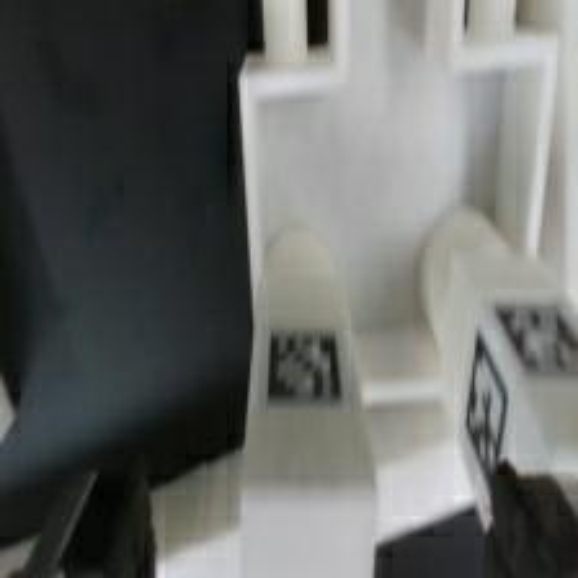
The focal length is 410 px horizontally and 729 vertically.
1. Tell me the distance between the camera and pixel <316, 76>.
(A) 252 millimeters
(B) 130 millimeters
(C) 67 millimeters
B
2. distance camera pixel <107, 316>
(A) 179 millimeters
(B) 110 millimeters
A
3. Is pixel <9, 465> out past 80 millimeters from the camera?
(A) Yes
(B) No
A
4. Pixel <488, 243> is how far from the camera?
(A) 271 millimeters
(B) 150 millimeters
B
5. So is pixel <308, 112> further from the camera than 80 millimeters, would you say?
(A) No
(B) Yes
B
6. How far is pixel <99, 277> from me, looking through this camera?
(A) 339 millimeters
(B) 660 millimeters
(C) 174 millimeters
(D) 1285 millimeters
C
